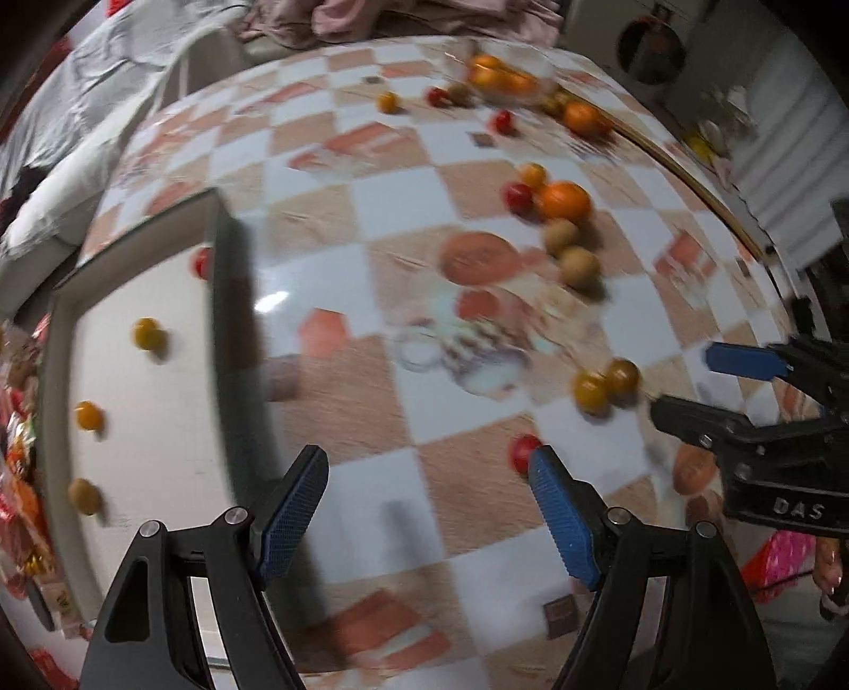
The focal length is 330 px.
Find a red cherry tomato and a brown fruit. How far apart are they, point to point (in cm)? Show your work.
Red cherry tomato: pixel (523, 444), depth ≈ 15.1 cm
Brown fruit: pixel (561, 233), depth ≈ 17.9 cm
Offset across the image ≈ 12.5 cm
Depth offset = 17.9 - 15.1 = 2.8 cm
Total distance = √(offset across the image² + depth offset²) = √(12.5² + 2.8²) = 12.8 cm
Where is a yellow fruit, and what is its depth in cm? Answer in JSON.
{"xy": [531, 173], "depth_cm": 20.2}
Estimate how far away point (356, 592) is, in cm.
13.6
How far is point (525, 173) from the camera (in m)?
0.205
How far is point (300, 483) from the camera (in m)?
0.088
